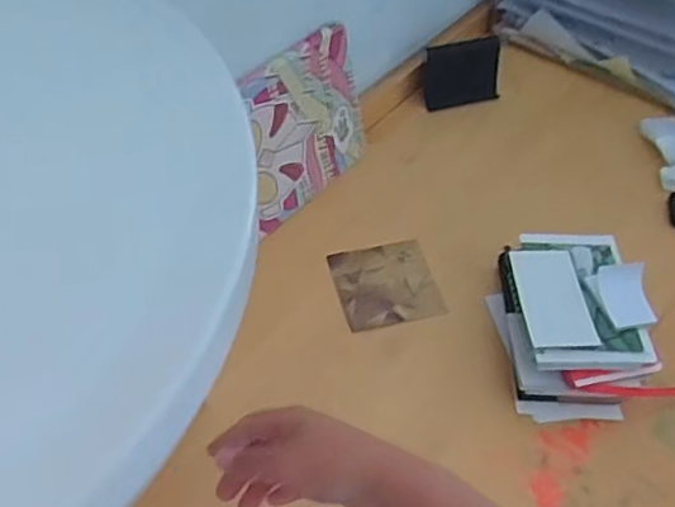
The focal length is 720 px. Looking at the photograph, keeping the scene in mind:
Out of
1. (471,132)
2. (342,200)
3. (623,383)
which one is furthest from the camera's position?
(471,132)

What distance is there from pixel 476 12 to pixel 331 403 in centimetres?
59.1

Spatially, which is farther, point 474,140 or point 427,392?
point 474,140

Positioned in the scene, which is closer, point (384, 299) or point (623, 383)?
point (623, 383)

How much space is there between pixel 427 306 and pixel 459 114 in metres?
0.303

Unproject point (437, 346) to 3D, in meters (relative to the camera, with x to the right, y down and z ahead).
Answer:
(0.093, 0.086, 0.669)

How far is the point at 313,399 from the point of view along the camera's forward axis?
65.5 centimetres

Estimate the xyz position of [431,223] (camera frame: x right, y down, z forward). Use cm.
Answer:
(10.1, -3.2, 77.8)

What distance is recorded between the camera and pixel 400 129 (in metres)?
0.865

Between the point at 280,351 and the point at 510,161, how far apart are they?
0.361m

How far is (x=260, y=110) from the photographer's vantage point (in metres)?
0.699

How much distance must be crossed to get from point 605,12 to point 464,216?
332 millimetres

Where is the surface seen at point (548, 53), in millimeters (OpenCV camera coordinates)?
(280, -264, 953)

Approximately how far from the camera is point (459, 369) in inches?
25.72

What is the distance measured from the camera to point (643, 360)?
23.22 inches

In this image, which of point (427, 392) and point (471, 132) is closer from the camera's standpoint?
point (427, 392)

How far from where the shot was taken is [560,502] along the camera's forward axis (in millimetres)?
576

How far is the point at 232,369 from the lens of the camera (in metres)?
0.675

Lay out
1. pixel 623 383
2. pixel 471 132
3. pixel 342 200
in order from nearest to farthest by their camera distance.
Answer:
1. pixel 623 383
2. pixel 342 200
3. pixel 471 132

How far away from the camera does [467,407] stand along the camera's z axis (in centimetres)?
62.7

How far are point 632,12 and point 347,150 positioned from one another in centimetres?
38.6

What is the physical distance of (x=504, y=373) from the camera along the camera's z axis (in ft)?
2.150

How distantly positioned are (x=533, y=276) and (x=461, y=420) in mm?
142
